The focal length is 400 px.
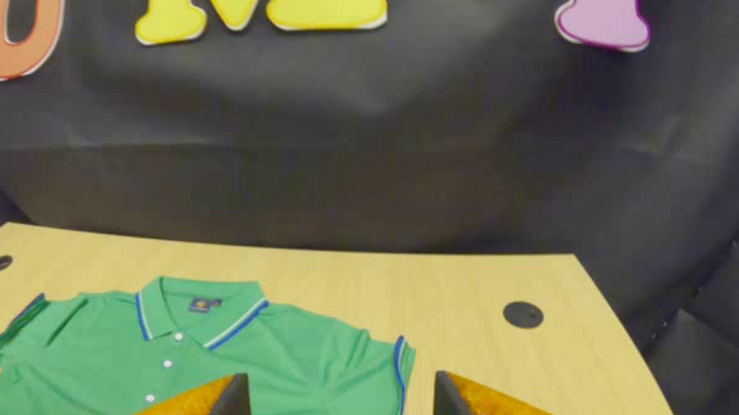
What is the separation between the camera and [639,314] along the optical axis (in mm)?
627

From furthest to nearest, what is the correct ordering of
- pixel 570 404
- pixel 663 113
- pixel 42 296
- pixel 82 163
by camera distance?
pixel 82 163, pixel 663 113, pixel 42 296, pixel 570 404

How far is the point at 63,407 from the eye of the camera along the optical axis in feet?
0.841

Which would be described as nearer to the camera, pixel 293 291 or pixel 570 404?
pixel 570 404

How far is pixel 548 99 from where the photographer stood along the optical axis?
0.461 m

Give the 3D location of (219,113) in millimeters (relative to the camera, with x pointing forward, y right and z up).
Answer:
(491, -201, 146)

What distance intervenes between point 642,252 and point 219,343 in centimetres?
67.6

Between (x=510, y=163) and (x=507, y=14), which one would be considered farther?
(x=510, y=163)

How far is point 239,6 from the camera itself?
1.389 feet

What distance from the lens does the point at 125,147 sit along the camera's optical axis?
513 mm

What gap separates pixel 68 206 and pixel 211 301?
395 mm

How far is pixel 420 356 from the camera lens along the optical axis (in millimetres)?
399

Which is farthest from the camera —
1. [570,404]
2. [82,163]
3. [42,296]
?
[82,163]

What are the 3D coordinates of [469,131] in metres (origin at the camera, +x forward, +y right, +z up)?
(0.493, 0.132, 0.112)

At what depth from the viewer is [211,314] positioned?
0.435 m

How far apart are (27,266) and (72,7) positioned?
49.9 centimetres

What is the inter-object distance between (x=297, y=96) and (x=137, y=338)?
395mm

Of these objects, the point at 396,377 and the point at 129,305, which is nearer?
the point at 396,377

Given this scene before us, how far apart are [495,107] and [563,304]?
12.32 inches

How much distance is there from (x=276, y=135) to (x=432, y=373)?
1.263 feet

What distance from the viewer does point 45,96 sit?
1.515ft

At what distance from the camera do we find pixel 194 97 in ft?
1.574

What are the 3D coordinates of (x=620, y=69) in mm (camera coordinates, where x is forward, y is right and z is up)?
(426, 350, 214)
